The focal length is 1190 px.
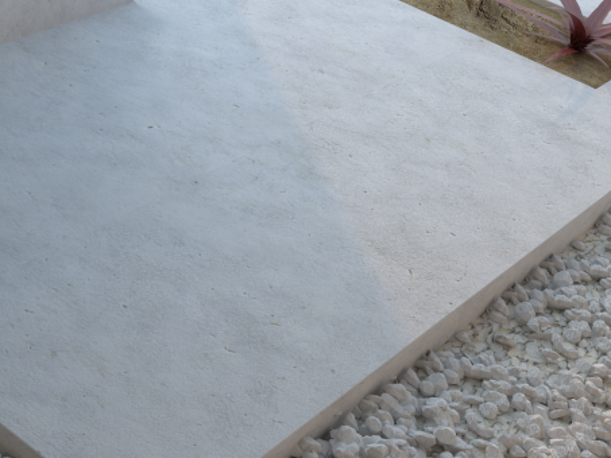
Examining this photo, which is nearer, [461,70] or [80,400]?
[80,400]

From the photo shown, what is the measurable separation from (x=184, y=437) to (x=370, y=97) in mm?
1711

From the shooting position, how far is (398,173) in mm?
3448

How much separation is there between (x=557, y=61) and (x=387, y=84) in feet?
2.59

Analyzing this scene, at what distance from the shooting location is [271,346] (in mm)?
2675

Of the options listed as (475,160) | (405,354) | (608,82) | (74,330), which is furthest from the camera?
(608,82)

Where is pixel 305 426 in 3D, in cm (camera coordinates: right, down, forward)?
(0, 41, 249)

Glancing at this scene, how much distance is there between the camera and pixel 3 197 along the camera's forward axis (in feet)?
9.67

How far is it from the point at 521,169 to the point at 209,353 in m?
1.38

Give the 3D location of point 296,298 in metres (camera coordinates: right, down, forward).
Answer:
(-0.02, 0.17, 2.85)

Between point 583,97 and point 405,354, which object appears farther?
point 583,97

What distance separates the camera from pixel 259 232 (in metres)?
3.05

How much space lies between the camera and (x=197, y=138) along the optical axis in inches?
133

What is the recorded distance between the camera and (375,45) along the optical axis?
4140 millimetres

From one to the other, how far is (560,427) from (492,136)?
121cm

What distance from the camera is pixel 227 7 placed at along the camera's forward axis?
4.17 meters

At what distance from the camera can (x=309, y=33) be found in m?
4.12

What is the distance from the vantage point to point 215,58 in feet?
12.5

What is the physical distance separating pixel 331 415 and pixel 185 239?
64cm

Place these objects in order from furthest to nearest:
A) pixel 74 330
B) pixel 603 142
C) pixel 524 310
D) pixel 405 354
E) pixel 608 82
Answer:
1. pixel 608 82
2. pixel 603 142
3. pixel 524 310
4. pixel 405 354
5. pixel 74 330

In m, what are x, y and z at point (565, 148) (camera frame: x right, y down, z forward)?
(0.78, -0.24, 3.78)

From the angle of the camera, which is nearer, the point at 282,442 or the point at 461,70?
the point at 282,442

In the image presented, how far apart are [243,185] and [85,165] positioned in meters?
0.43
